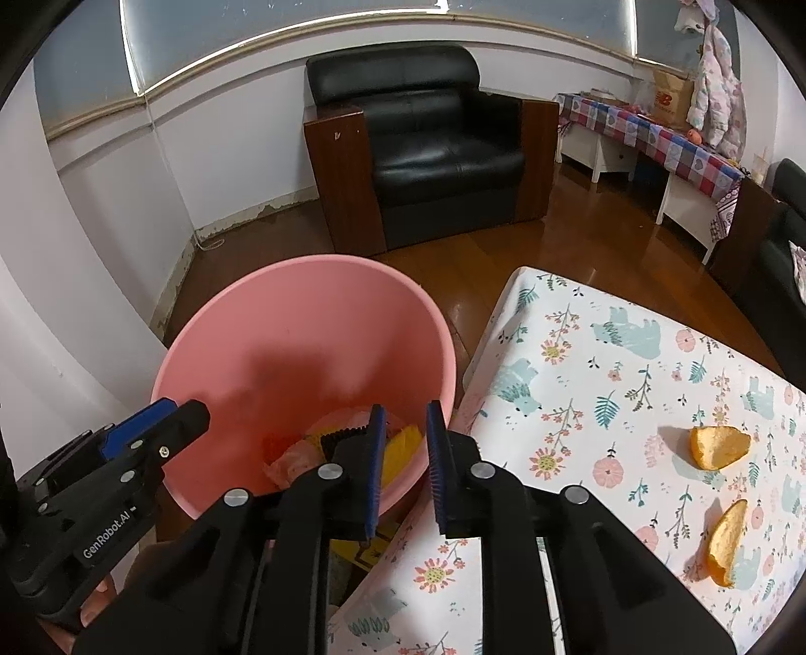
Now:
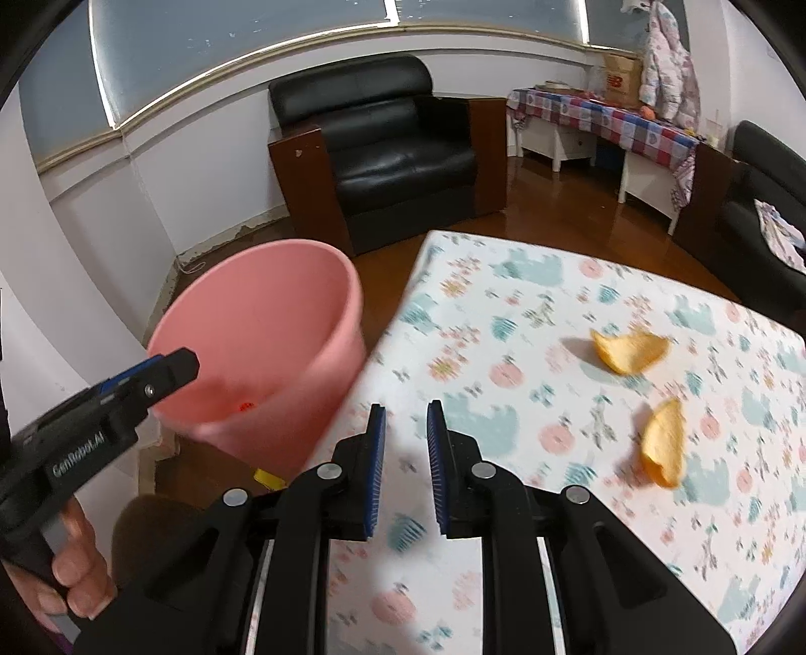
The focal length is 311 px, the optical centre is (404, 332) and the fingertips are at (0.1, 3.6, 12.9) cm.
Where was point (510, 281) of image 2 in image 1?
[611, 349]
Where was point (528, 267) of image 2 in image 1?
[629, 332]
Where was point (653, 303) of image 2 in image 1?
[732, 384]
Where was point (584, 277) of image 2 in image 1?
[678, 350]
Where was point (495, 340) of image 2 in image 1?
[599, 428]
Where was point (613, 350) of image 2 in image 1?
[704, 446]
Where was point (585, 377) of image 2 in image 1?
[674, 472]
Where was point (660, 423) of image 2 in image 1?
[726, 522]
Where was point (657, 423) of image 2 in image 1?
[724, 522]
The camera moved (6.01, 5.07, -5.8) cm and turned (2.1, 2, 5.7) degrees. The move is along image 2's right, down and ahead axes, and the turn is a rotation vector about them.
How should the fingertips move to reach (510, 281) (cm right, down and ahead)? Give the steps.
Same point in image 1: (611, 349)
Lens distortion: too large to triangulate
Depth by eye ≈ 26.6 cm
Right of the camera ≈ 9.5 cm
Down from the camera ≈ -4.5 cm
From the fingertips = (right, down, depth) - fingertips = (9.5, -4.5, 26.6) - (0.1, 3.6, 12.9) = (9.4, -8.1, 13.7) cm
Would closing now pinch that exact spot? no
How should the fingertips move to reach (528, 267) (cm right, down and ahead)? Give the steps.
Same point in image 1: (629, 332)
Lens distortion: too large to triangulate
Depth by eye ≈ 27.0 cm
Right of the camera ≈ 11.6 cm
Down from the camera ≈ -6.1 cm
From the fingertips = (right, down, depth) - fingertips = (11.6, -6.1, 27.0) - (0.1, 3.6, 12.9) = (11.5, -9.7, 14.1) cm
Would closing now pinch that exact spot? no
